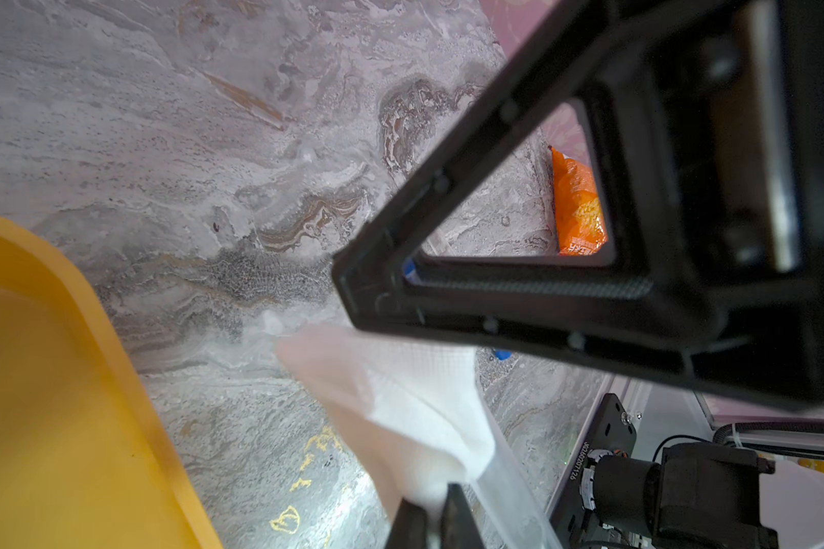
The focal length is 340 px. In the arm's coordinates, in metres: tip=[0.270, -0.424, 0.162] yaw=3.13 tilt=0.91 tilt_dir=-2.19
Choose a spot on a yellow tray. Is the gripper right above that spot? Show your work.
Yellow tray: at (78, 524)
Spot straight below the gripper: (292, 438)
Error right in the picture ≈ -0.089 m
Error up in the picture ≈ -0.026 m
Picture right, in the arm's axes = (cos(yaw), sin(yaw)) = (cos(3.13), sin(3.13)) = (-1.000, 0.012)
Picture up, in the arm's axes = (-sin(yaw), cos(yaw)) = (-0.012, -1.000)
Move = error right × picture right + error up × picture up = -0.089 × (-1.000, 0.012) + (-0.026) × (-0.012, -1.000) = (0.089, 0.025) m
New position = tip + move = (0.270, -0.424) + (0.089, 0.025) = (0.359, -0.399) m
Length of the move = √(0.089² + 0.025²) = 0.092 m
Lined up (within 0.02 m)? 0.092 ≥ 0.02, so no
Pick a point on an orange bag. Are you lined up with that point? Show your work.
Orange bag: at (582, 236)
Spot straight below the gripper: (292, 438)
Error right in the picture ≈ 0.276 m
Error up in the picture ≈ 0.178 m
Picture right, in the arm's axes = (cos(yaw), sin(yaw)) = (cos(3.13), sin(3.13)) = (-1.000, 0.012)
Picture up, in the arm's axes = (-sin(yaw), cos(yaw)) = (-0.012, -1.000)
Move = error right × picture right + error up × picture up = 0.276 × (-1.000, 0.012) + 0.178 × (-0.012, -1.000) = (-0.278, -0.175) m
New position = tip + move = (0.270, -0.424) + (-0.278, -0.175) = (-0.008, -0.599) m
Length of the move = √((-0.278)² + (-0.175)²) = 0.328 m
Lined up (within 0.02 m)? 0.328 ≥ 0.02, so no
